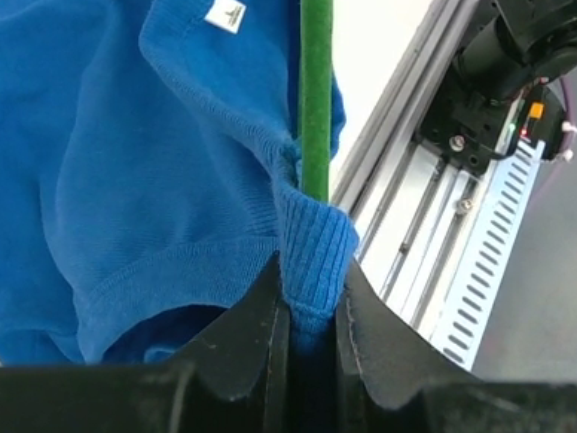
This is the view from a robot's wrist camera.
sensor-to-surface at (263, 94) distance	18.0 cm
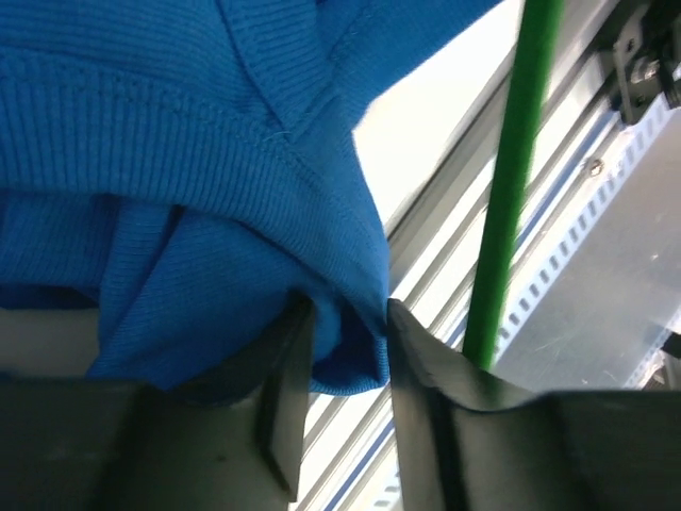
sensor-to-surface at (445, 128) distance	16.5 cm
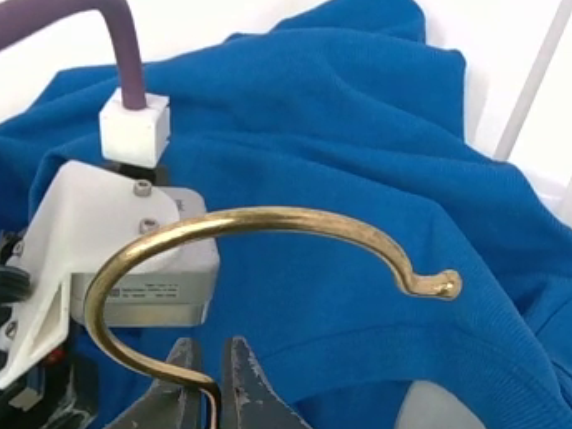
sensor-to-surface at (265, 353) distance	30.8 cm
